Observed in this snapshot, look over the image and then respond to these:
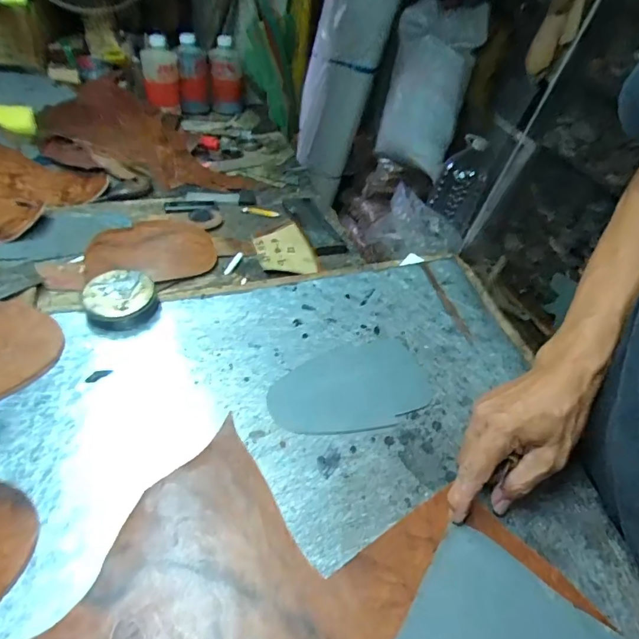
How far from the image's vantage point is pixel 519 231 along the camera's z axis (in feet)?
6.248

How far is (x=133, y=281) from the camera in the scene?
50.9 centimetres

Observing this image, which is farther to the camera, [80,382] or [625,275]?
[80,382]

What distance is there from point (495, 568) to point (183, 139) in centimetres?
87.1

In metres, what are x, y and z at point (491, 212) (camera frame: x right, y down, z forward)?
(0.681, -0.422, 1.786)

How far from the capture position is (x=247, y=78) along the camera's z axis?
103.7cm

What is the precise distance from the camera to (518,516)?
0.382m

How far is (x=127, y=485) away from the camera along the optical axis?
36.8 cm

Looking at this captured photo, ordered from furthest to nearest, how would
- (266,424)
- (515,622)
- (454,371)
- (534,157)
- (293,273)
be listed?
(534,157) → (293,273) → (454,371) → (266,424) → (515,622)

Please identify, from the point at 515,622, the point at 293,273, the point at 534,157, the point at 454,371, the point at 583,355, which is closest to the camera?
the point at 515,622

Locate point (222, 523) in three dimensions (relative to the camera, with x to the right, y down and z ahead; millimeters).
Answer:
(-76, 160, 353)

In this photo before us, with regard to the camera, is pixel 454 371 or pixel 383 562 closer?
pixel 383 562

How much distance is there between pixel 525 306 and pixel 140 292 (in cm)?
158.0

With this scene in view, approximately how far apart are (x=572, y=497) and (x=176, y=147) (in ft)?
2.708

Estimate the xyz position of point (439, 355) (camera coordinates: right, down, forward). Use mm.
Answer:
(131, 40, 496)

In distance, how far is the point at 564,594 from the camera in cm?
34.1

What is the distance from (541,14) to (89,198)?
6.339ft

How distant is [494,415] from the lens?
0.364 meters

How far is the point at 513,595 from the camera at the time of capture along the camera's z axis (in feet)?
1.108

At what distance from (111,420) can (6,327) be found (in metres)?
0.165

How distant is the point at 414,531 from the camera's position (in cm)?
36.1

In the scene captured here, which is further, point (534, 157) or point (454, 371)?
point (534, 157)

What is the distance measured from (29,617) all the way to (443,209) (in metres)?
1.748
